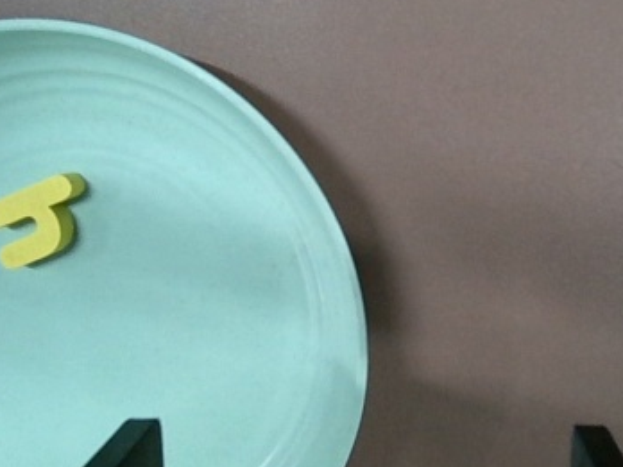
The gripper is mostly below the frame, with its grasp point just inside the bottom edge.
Question: Forward gap along the gripper's pointing direction between gripper tips and the pale mint-green ridged plastic plate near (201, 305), in cm?
Answer: ~7.4 centimetres

Question: lateral delta fingertips to the pale mint-green ridged plastic plate
[cm]
Answer: 6.2 centimetres to the left

